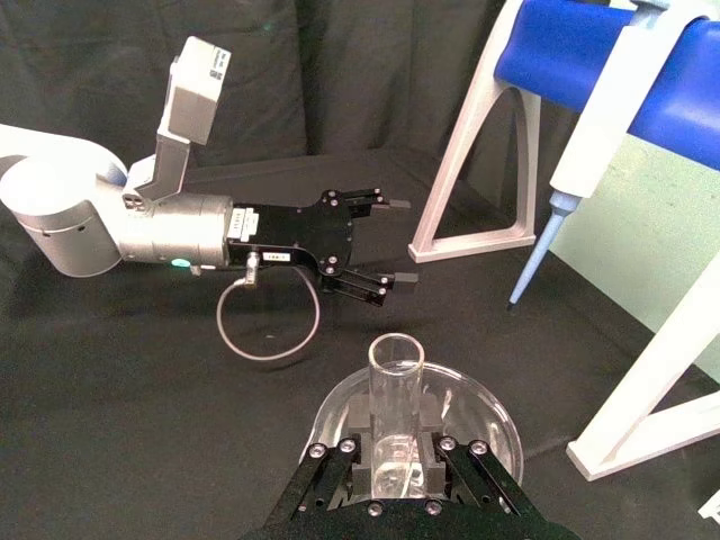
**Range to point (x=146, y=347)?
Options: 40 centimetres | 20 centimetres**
40 centimetres

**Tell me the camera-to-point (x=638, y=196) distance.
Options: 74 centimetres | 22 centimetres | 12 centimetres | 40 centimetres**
74 centimetres

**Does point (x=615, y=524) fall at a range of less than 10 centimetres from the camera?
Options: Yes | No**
No

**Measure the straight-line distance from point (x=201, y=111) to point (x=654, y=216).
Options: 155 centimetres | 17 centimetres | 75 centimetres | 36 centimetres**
75 centimetres

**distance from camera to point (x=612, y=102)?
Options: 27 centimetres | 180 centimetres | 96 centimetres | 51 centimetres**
27 centimetres

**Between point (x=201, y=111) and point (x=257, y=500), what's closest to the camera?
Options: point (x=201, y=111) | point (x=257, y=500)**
point (x=201, y=111)

